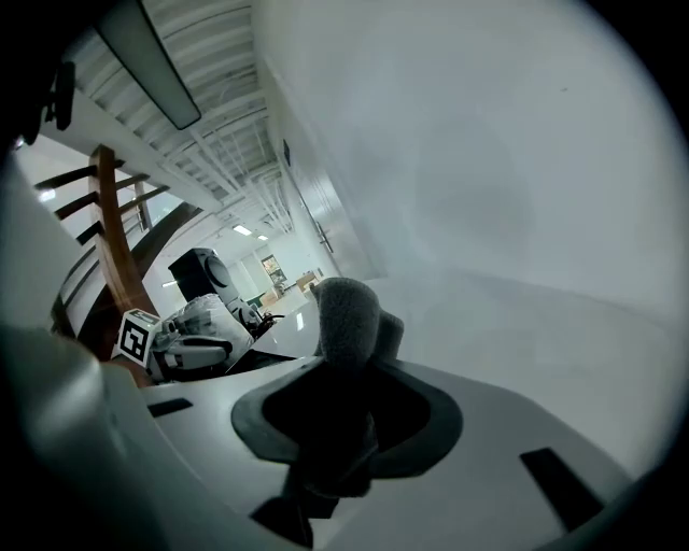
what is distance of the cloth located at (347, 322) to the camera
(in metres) 0.095 metres.
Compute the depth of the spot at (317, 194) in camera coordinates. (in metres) 1.064 metres.
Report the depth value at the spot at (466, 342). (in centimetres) 18.6 centimetres.
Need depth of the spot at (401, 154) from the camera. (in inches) 11.6 inches.
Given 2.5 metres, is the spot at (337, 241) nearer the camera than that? Yes.
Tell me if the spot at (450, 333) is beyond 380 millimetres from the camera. No.
